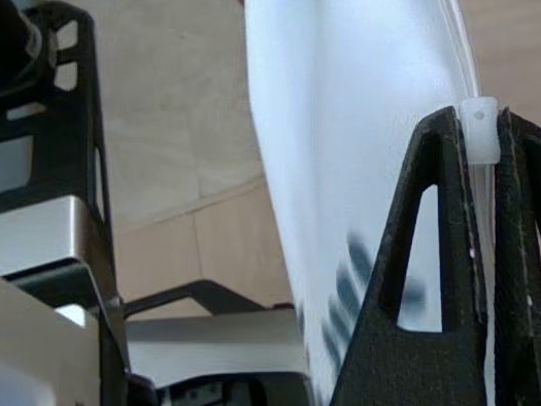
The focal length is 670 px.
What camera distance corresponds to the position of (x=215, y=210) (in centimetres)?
126.9

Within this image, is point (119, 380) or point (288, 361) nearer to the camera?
point (119, 380)

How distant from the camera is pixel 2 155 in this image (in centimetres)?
59.0

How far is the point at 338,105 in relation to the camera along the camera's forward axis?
0.165 m

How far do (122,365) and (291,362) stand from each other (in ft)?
1.080

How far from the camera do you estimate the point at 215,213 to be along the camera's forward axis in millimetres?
1266

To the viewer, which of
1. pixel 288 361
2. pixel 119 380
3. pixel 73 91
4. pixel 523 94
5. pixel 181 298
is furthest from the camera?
pixel 181 298

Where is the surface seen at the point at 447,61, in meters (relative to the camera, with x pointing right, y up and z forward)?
(0.036, 0.029, 0.129)

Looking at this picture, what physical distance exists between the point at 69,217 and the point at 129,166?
35.19 inches

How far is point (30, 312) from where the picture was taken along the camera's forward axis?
419 millimetres

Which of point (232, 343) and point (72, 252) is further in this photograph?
point (232, 343)

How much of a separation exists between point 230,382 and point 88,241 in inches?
14.89

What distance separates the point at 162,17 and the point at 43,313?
1.277 metres

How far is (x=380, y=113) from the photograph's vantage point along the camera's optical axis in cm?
15.0

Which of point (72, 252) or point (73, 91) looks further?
point (73, 91)

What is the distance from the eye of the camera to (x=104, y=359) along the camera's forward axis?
490mm

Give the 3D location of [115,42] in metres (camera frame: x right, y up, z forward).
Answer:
(-0.339, 0.369, 1.610)

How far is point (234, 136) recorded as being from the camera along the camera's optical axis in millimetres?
1345

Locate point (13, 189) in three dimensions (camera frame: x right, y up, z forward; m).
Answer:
(-0.186, 0.012, 0.555)

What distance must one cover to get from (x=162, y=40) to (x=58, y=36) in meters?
0.945

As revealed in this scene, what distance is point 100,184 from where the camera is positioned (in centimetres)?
56.4

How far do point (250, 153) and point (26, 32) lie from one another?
738mm

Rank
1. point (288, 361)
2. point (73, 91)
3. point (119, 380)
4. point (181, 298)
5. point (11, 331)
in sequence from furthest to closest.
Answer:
point (181, 298)
point (288, 361)
point (73, 91)
point (119, 380)
point (11, 331)
